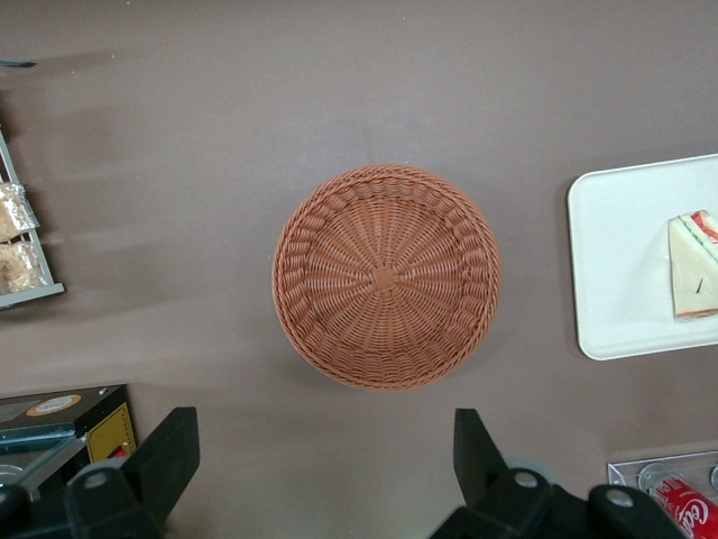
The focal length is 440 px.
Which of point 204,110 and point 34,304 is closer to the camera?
point 204,110

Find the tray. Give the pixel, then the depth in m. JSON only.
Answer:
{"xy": [623, 258], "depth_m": 0.606}

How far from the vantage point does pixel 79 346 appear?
0.627 m

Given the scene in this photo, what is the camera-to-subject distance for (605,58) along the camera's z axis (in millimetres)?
571

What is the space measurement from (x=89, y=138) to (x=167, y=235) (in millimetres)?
164

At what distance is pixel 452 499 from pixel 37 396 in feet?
2.059

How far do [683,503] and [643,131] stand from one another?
0.498m

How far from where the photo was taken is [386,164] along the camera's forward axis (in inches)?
23.20

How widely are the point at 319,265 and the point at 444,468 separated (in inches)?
14.16

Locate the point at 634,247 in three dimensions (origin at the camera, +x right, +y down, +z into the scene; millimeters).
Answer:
(380, -39, 603)

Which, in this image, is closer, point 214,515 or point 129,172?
point 129,172

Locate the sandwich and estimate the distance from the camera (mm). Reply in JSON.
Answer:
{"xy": [695, 268], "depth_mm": 589}

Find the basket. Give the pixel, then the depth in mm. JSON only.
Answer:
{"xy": [385, 292], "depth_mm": 603}

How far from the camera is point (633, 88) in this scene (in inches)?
22.66

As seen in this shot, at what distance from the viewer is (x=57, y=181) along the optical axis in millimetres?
594

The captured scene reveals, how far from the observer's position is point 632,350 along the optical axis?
2.044 feet

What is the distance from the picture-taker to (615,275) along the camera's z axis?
609mm

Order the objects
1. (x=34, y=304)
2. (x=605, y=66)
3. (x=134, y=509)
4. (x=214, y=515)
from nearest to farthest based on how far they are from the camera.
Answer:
(x=134, y=509) → (x=605, y=66) → (x=34, y=304) → (x=214, y=515)

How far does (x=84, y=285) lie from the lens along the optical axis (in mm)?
615

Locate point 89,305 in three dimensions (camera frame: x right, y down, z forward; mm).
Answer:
(-390, 44, 619)
